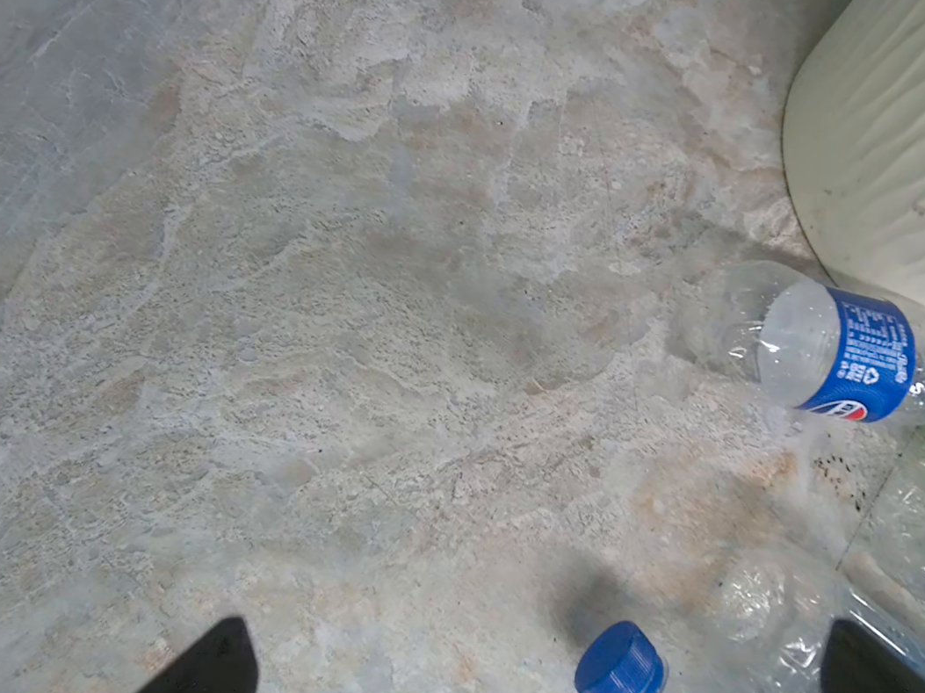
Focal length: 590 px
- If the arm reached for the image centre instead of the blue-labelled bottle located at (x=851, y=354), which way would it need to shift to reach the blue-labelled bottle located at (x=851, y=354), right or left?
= right
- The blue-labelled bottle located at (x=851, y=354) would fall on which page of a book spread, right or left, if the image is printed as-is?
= right
